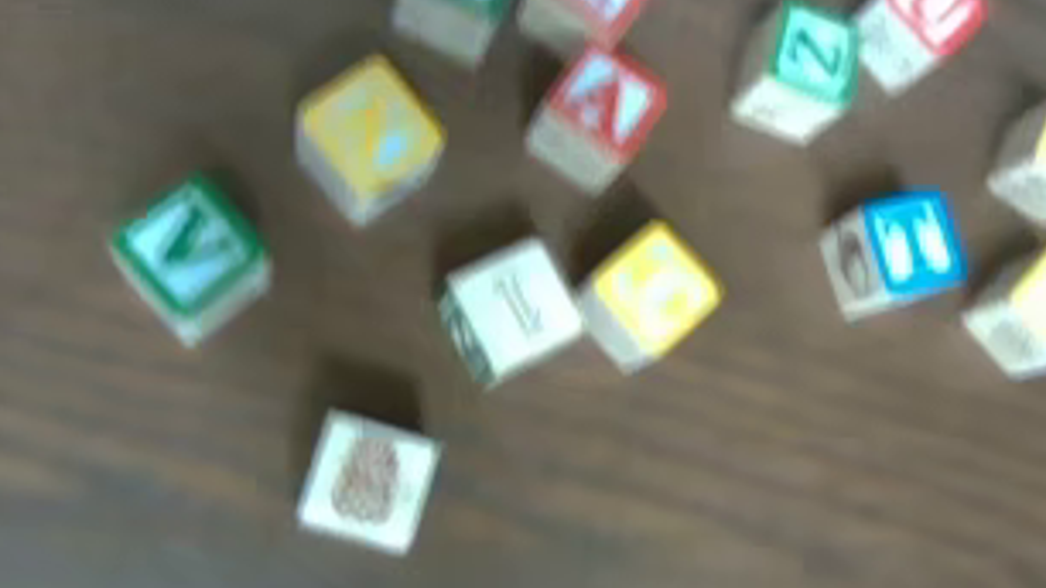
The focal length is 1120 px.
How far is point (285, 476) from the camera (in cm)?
32.3
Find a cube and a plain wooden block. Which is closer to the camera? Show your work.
Cube: at (1044, 309), depth ≈ 36.8 cm
Plain wooden block: at (367, 487), depth ≈ 29.9 cm
Depths: 29.9 < 36.8
Closer to the camera: plain wooden block
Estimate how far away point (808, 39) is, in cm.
35.8
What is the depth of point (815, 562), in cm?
36.5
